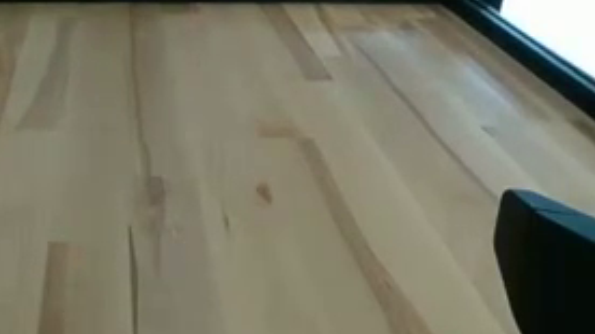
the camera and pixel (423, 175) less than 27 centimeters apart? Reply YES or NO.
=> NO
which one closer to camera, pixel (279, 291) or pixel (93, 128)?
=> Pixel (279, 291)
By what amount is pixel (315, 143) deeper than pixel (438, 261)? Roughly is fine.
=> 10 centimeters
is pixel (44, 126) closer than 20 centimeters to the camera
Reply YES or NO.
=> NO
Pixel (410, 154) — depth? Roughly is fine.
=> 51 centimeters
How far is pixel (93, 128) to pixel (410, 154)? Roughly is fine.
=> 22 centimeters
